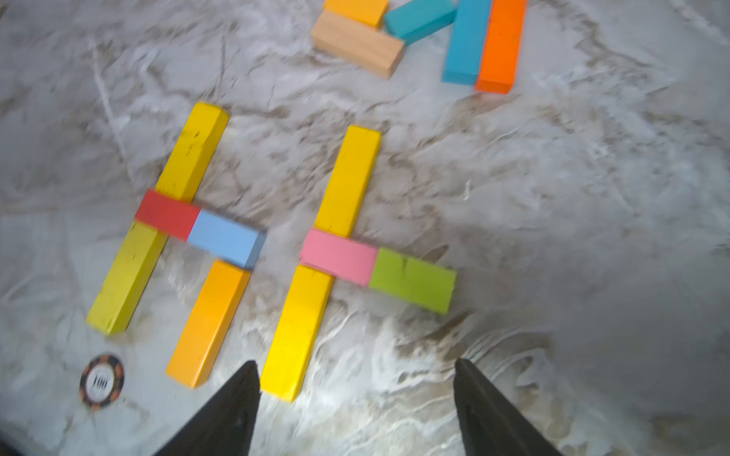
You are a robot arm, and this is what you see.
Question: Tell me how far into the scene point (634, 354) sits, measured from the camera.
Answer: 7.3 inches

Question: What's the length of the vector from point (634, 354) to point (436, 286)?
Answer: 5.6 inches

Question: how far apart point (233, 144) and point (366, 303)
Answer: 7.5 inches

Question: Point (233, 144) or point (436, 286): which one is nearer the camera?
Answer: point (436, 286)

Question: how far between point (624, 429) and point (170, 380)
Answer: 13.3 inches

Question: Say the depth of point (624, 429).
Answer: 7.0 inches

